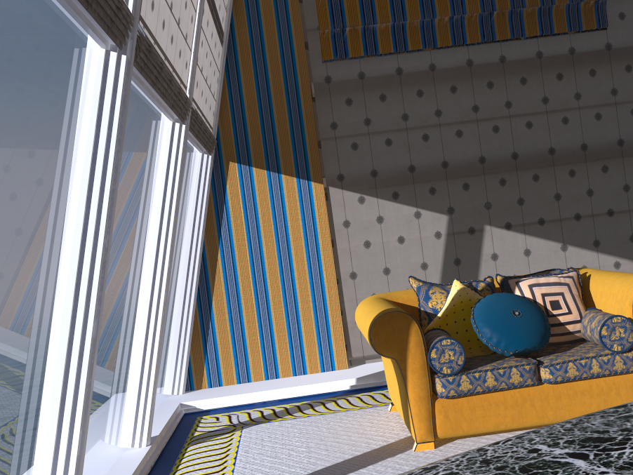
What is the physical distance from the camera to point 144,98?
24.4 meters

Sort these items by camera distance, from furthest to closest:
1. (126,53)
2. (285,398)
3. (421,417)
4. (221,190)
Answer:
(221,190), (285,398), (421,417), (126,53)

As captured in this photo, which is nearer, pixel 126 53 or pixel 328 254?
pixel 126 53

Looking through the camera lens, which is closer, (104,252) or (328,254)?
(104,252)

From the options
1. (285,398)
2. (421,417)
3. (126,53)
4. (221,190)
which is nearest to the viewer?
(126,53)

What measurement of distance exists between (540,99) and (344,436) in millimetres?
3644

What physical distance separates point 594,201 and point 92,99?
4.78 m

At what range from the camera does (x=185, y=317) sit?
547 cm

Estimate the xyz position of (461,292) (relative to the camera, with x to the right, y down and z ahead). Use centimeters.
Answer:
(92, 35, 397)

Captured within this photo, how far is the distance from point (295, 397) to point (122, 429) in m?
5.12

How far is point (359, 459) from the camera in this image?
11.6 feet

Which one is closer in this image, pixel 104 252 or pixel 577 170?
pixel 104 252

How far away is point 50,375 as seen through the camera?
658 centimetres

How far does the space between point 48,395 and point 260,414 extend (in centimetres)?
298

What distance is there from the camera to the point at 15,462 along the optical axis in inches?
844

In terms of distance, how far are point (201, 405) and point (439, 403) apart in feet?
7.70

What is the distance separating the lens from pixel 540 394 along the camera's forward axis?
11.8 feet

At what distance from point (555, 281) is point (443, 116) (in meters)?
2.24

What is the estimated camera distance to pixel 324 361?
5626 millimetres

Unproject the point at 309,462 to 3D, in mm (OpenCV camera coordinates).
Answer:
(-38, 1308, 3617)

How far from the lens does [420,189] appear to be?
572 cm

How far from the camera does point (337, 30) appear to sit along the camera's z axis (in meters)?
5.60

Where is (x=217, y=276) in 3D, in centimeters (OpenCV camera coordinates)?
(-89, 35, 559)
